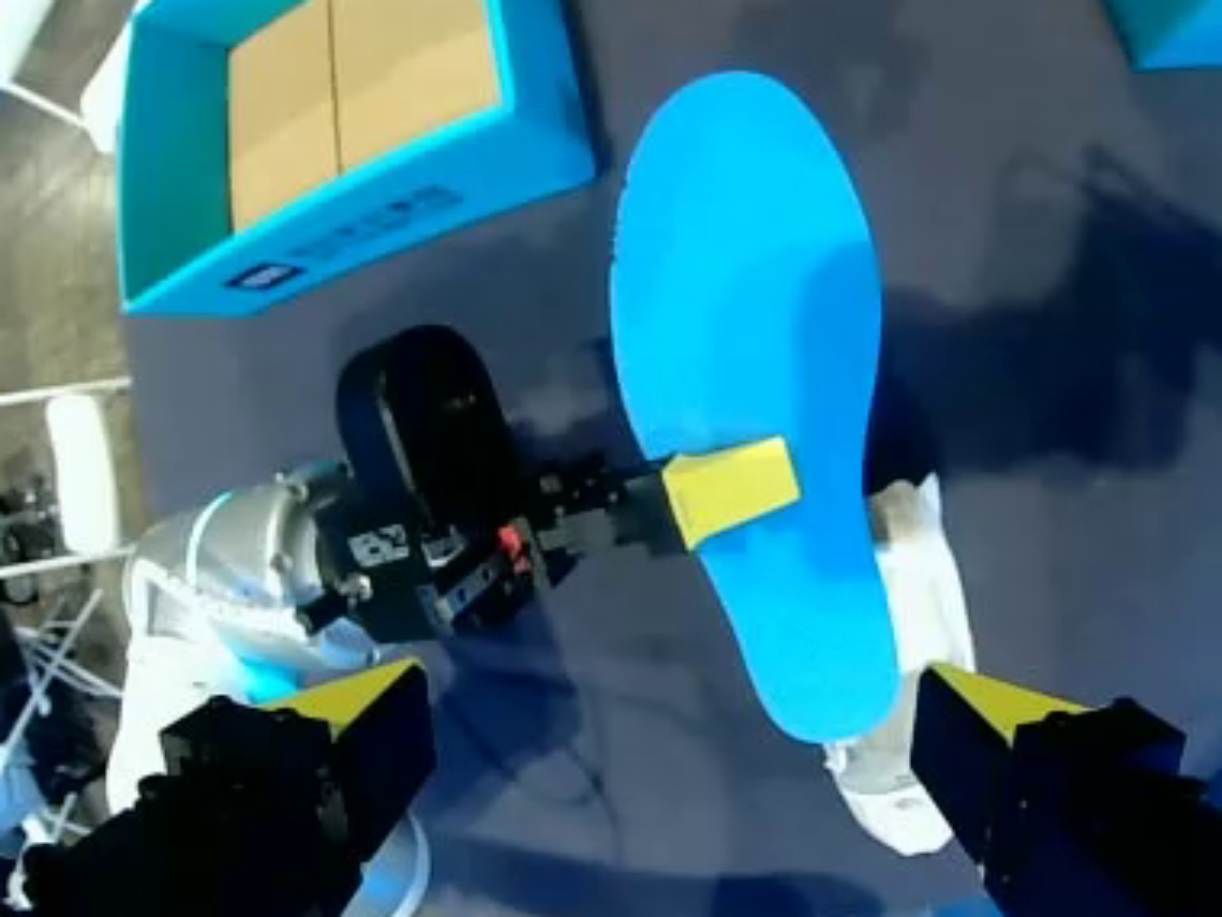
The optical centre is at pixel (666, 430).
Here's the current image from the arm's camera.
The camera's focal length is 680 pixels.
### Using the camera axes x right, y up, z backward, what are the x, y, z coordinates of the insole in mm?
25, 16, -214

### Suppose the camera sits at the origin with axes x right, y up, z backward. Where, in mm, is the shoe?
142, -95, -372

